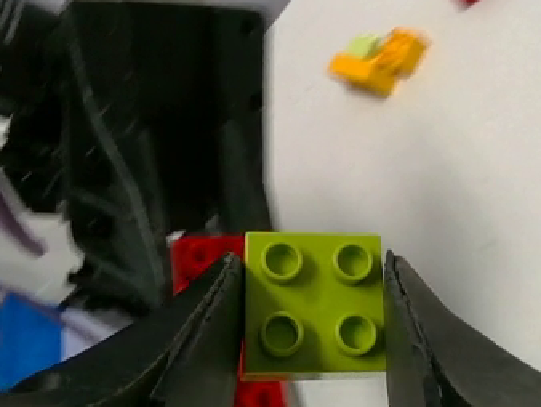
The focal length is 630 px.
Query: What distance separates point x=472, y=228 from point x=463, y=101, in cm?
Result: 10.7 cm.
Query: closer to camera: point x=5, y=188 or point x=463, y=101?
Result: Point x=5, y=188.
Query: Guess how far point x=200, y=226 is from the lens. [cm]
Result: 29.1 cm.
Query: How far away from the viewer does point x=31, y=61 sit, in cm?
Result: 31.4 cm.
